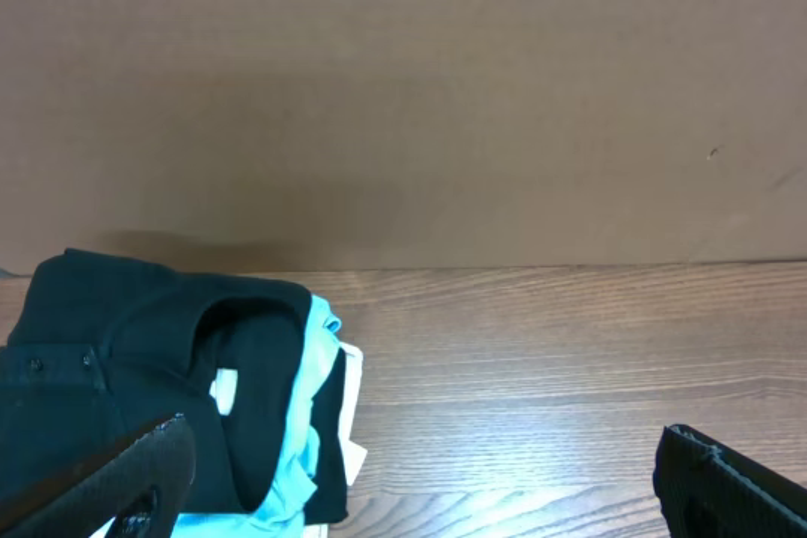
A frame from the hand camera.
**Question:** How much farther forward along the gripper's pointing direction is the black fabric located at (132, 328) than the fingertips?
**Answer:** Approx. 0.209 metres.

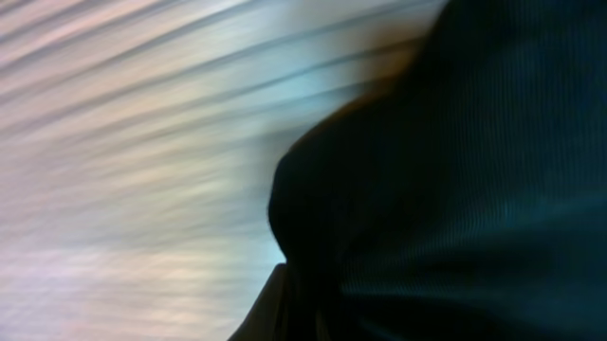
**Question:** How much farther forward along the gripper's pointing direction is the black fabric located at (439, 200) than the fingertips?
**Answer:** Approx. 0.016 metres.

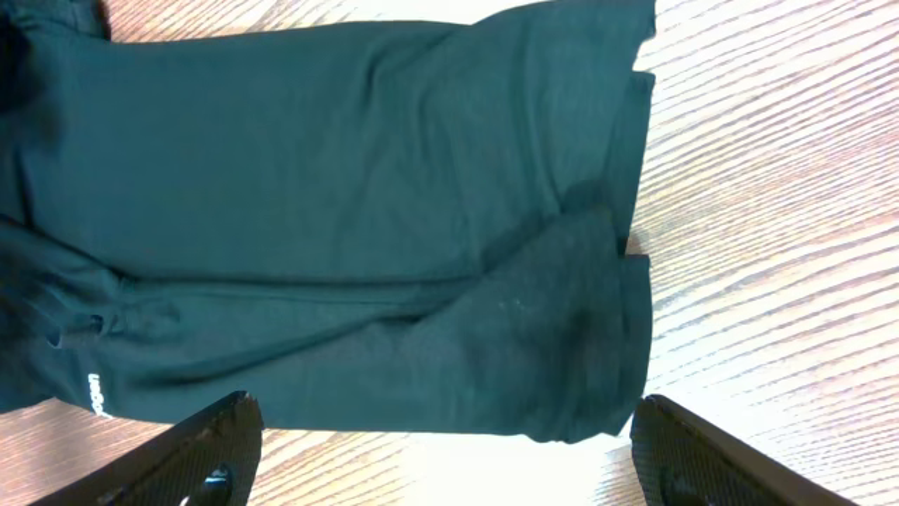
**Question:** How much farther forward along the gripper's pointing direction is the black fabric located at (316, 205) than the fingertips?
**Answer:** Approx. 0.238 metres.

